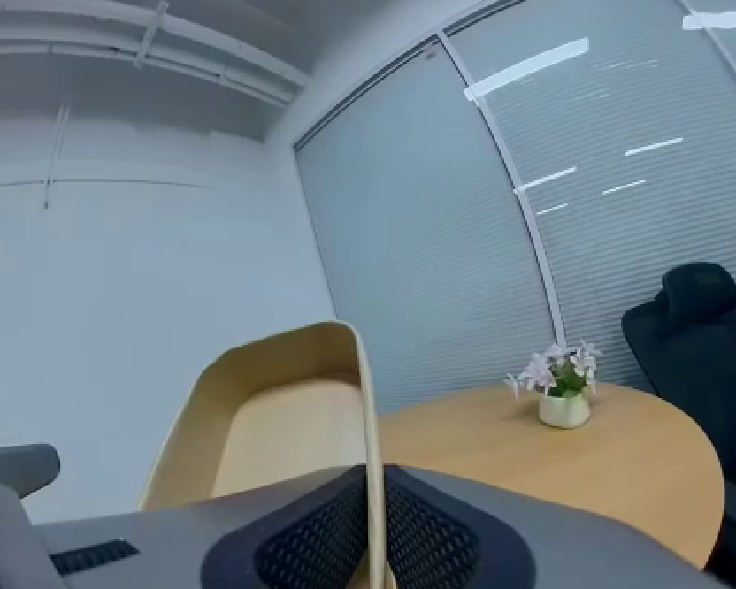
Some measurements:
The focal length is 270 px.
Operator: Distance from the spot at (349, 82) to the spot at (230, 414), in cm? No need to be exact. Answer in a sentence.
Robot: It's about 171 centimetres.
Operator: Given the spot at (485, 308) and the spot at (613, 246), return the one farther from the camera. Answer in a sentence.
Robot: The spot at (485, 308) lies farther out.
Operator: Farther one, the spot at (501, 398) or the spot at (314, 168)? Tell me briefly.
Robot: Probably the spot at (314, 168).
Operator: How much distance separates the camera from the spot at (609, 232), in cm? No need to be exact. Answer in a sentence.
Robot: It's about 72 centimetres away.
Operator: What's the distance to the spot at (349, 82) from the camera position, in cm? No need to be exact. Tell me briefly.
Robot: Roughly 131 centimetres.
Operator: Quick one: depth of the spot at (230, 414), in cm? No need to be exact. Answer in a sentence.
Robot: Its depth is about 15 centimetres.
